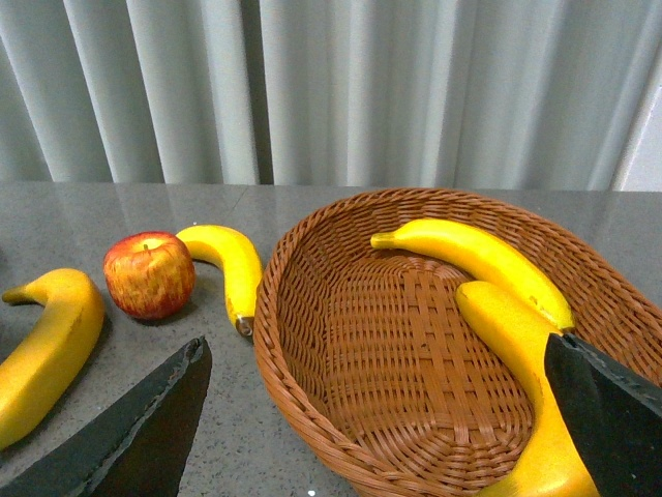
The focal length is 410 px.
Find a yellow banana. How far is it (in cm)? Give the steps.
Pixel: (472, 249)
Opposite edges: (401, 227), (564, 298)
Apparent size = √((564 - 401)² + (298 - 227)²) = 178 px
Real size ≈ 15.8 cm
Depth = focal length · real size / apparent size = 410 · 15.8 / 178 = 36.4 cm
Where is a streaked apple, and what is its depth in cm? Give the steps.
Pixel: (148, 266)
Opposite edges: (139, 233), (161, 318)
Apparent size = √((161 - 139)² + (318 - 233)²) = 88 px
Real size ≈ 7.6 cm
Depth = focal length · real size / apparent size = 410 · 7.6 / 88 = 35.4 cm
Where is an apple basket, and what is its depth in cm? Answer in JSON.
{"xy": [375, 370], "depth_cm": 28.8}
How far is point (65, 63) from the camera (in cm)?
58.7
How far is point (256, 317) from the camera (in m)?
0.26
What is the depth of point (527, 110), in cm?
58.9
